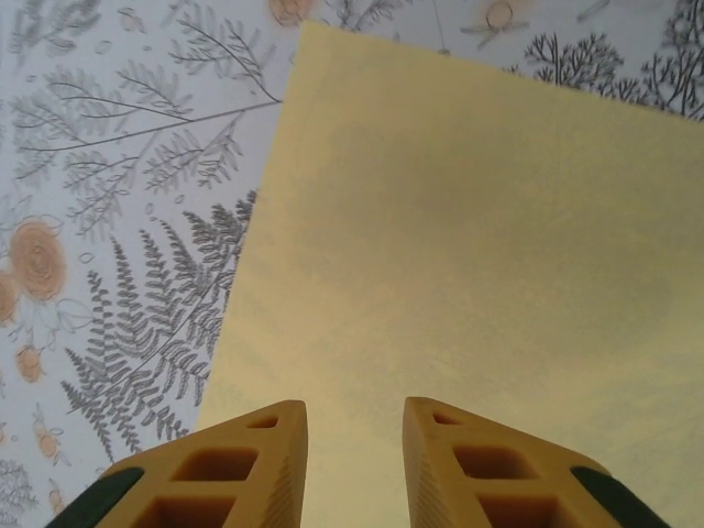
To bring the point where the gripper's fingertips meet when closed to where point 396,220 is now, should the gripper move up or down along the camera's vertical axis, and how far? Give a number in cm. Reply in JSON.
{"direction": "up", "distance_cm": 4.8}

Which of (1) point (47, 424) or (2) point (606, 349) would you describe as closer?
(2) point (606, 349)

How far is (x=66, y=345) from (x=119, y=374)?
3.6cm

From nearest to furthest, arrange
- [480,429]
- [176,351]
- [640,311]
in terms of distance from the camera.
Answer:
[480,429] → [640,311] → [176,351]

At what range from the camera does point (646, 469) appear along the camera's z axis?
11.9 cm

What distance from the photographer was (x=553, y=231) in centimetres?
12.0

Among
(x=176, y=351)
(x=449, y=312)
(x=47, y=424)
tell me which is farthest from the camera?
(x=47, y=424)

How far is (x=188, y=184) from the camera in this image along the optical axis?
16.7 cm

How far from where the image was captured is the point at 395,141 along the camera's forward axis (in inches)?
5.26

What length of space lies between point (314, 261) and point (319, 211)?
0.68 inches

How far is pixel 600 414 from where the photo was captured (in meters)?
0.121

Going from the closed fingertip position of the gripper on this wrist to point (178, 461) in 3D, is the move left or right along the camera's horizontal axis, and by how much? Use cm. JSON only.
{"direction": "left", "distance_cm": 2.7}

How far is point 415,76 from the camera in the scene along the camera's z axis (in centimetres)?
12.9

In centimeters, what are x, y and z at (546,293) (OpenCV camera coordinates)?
(5.5, 0.9, 12.3)

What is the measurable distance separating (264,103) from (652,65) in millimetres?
113

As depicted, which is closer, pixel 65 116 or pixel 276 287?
pixel 276 287

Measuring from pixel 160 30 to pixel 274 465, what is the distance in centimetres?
16.6

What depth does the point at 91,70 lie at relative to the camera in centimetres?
17.9

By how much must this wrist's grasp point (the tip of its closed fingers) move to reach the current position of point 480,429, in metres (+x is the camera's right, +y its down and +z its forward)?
(0.022, -0.005, -0.018)

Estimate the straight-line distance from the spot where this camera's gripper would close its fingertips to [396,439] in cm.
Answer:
6.2

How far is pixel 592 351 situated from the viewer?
120 millimetres

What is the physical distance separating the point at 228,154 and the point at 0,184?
5.51 inches

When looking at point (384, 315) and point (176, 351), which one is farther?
point (176, 351)

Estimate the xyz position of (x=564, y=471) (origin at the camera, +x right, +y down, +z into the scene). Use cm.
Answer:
(3.1, 3.0, 6.3)

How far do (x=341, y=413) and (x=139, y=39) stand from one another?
0.531ft

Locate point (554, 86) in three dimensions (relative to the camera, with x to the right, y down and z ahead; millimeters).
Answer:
(54, -47, 115)

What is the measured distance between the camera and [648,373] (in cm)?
11.5
